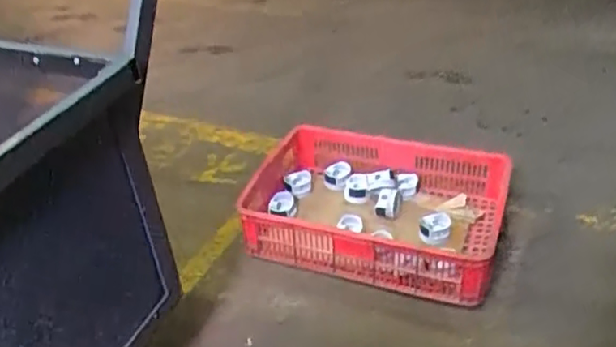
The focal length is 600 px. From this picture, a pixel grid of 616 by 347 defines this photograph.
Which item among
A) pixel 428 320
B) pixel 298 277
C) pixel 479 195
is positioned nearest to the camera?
pixel 428 320

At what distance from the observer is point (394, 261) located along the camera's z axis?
138.7 centimetres

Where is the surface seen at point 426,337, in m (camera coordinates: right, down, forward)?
(0.255, 0.352, 1.297)

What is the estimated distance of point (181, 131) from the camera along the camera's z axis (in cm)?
188.4

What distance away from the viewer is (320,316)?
138.4 centimetres

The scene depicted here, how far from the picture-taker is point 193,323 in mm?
1318

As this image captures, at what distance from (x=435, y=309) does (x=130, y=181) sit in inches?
28.85

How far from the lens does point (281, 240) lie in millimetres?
1446

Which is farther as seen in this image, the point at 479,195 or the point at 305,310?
the point at 479,195

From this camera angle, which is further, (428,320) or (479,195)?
(479,195)

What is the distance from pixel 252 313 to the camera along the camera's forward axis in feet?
4.464

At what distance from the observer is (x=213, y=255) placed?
5.058 feet

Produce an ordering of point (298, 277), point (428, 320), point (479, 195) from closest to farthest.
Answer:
point (428, 320) → point (298, 277) → point (479, 195)

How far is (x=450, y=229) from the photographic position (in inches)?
59.71

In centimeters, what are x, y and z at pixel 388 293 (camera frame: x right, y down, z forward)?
(18.6, 27.8, 139.4)

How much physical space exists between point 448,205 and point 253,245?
20.82 inches

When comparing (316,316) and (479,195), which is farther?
(479,195)

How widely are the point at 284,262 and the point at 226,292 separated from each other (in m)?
0.173

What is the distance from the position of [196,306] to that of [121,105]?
616mm

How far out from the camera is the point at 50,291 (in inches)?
34.99

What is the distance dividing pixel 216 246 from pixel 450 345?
0.633 m

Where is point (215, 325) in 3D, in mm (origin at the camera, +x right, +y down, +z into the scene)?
(-202, 331, 1317)

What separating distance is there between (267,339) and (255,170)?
0.556 metres
